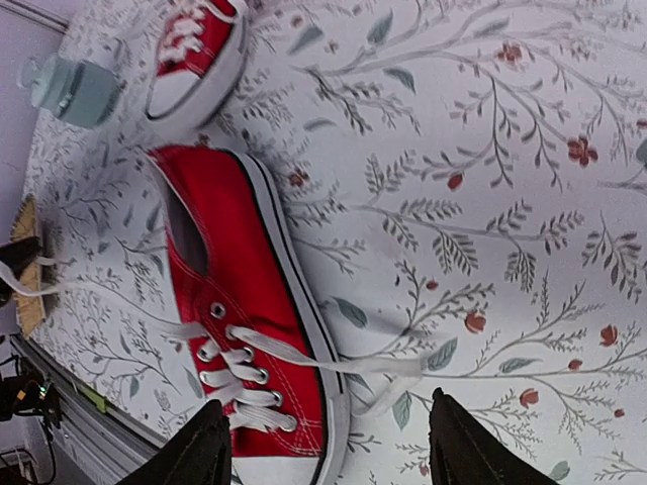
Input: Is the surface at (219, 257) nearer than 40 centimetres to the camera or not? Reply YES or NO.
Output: YES
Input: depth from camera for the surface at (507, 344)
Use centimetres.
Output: 16 centimetres
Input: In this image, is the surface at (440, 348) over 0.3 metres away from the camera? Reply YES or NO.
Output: NO
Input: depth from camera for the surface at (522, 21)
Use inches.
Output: 7 inches
